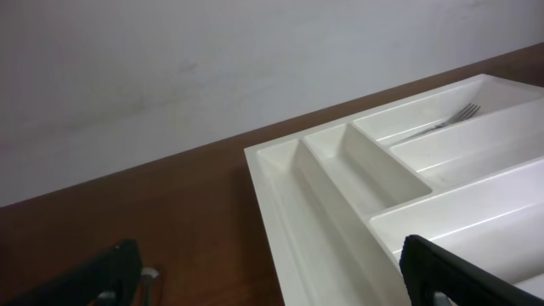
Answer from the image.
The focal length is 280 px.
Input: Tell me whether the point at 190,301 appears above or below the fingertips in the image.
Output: Below.
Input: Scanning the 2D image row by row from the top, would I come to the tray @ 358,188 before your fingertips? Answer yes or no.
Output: Yes.
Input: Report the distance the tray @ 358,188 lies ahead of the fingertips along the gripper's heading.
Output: 246 millimeters.
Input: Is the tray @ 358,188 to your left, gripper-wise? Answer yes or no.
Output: No.
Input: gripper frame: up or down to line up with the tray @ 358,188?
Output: Down.
